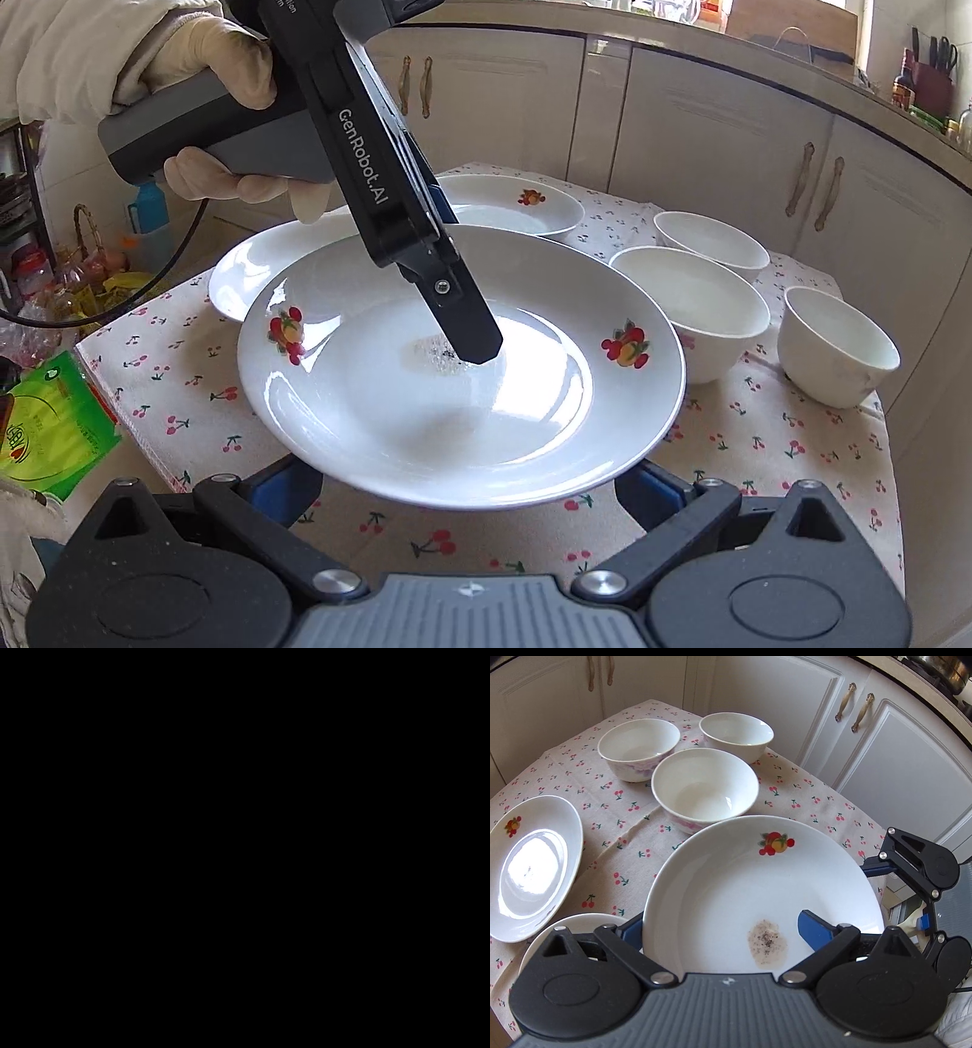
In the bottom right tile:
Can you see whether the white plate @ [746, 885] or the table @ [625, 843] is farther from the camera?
The table sits farther back.
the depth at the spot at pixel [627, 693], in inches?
Somewhere near 21.0 in.
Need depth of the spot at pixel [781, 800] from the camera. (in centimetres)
I'd say 29.5 cm.
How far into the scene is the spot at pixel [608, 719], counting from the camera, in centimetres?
Roughly 34.9 cm.
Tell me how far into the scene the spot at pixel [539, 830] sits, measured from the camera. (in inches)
The depth is 8.2 in.
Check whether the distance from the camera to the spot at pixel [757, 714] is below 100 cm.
yes
